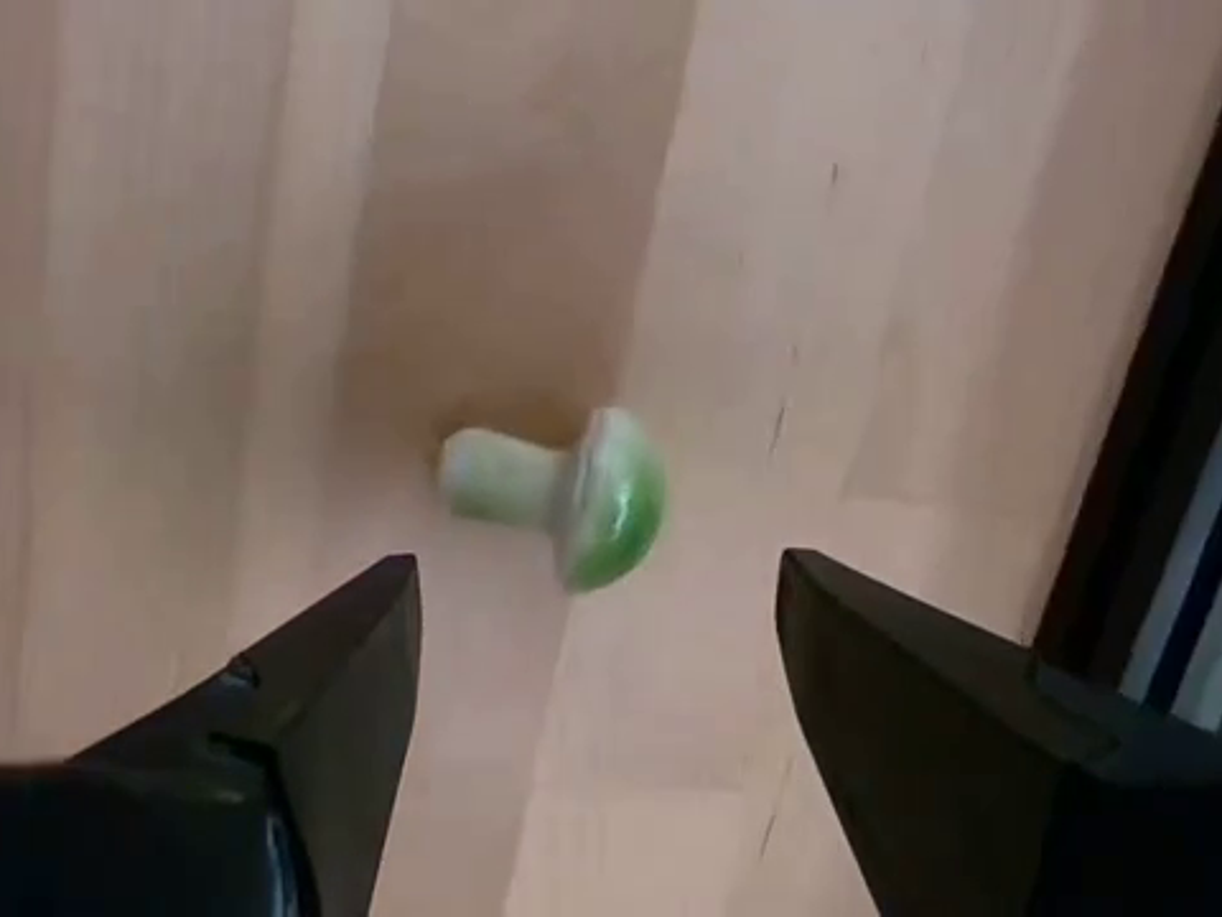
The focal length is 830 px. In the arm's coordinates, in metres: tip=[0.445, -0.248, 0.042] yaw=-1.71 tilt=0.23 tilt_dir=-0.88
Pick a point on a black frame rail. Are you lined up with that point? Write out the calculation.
Black frame rail: pixel (1202, 383)
Spot straight below the gripper: (559, 561)
Gap right in the image ≈ 0.121 m
Gap up in the image ≈ 0.025 m
Image right, in the arm's axes = (cos(yaw), sin(yaw)) = (cos(-1.71), sin(-1.71)) = (-0.139, -0.990)
Image up, in the arm's axes = (-sin(yaw), cos(yaw)) = (0.990, -0.139)
Move = gap right · image right + gap up · image up = 0.121 · (-0.139, -0.990) + 0.025 · (0.990, -0.139) = (0.008, -0.123) m
Goal = tip + move = (0.445, -0.248) + (0.008, -0.123) = (0.453, -0.371) m
Length of the move = √(0.008² + (-0.123)²) = 0.123 m
Lined up (within 0.02 m)? 0.123 ≥ 0.02, so no
